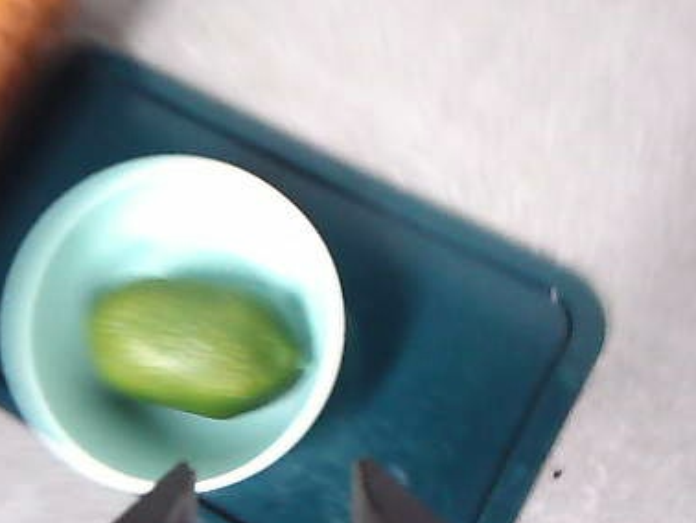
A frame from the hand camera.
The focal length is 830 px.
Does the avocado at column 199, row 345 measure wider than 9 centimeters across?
Nope
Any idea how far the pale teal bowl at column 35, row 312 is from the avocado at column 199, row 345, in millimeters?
64 millimeters
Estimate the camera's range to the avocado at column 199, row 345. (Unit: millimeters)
292 millimeters
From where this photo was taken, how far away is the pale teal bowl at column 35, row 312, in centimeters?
30.5 centimeters
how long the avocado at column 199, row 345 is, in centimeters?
8.1 centimeters
